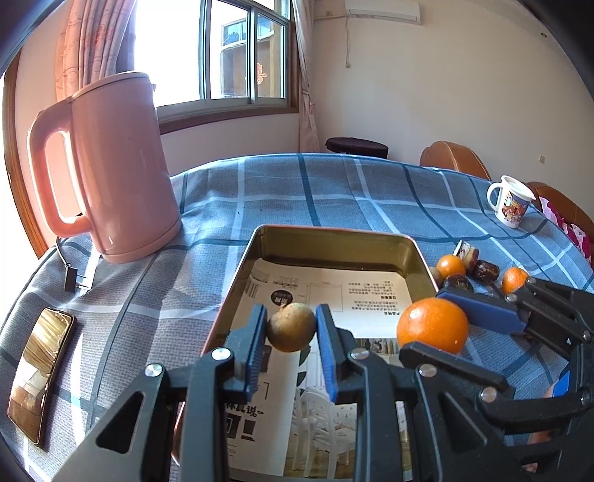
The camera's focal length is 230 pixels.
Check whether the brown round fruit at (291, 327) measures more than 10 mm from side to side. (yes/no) Yes
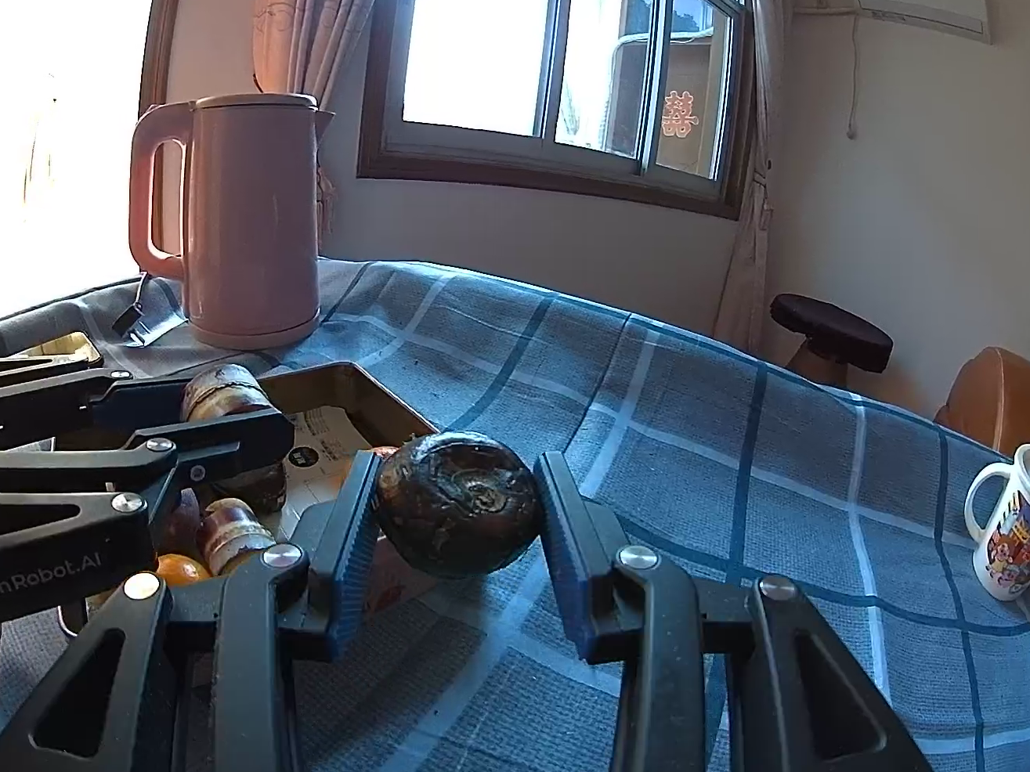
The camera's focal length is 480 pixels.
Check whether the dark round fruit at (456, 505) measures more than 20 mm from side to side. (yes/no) Yes
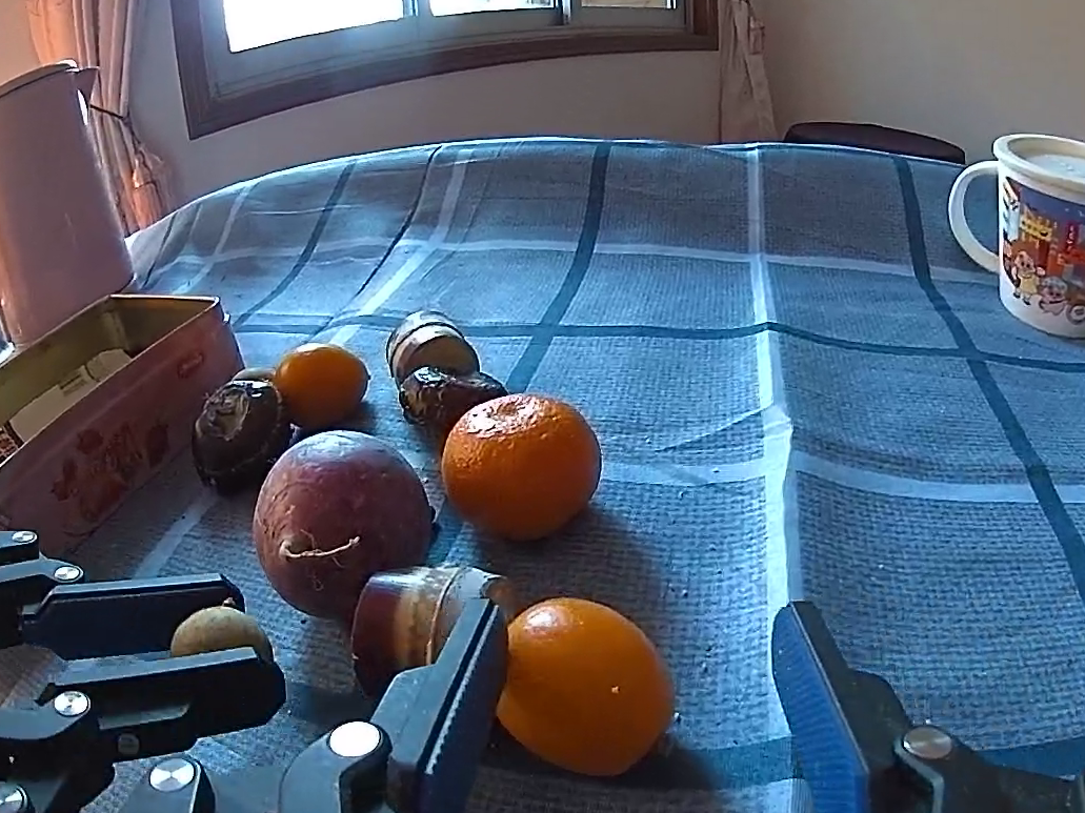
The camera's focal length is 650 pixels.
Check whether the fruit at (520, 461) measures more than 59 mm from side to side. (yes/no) No
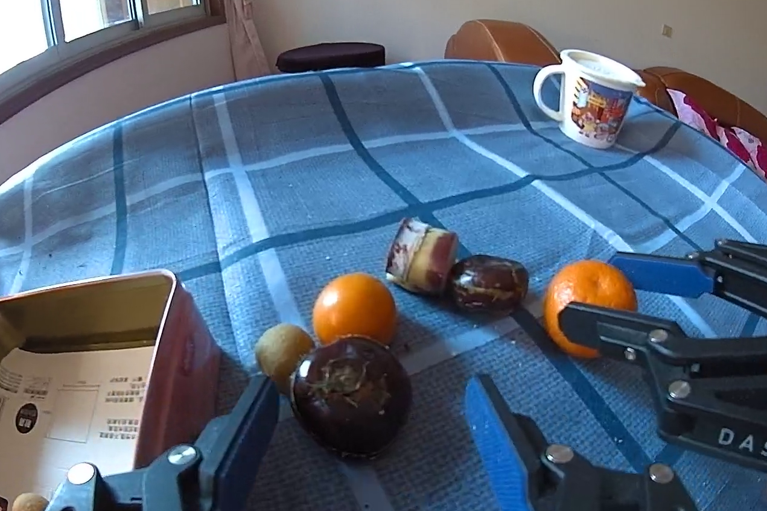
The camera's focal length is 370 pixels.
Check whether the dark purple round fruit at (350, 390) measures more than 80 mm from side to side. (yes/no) No
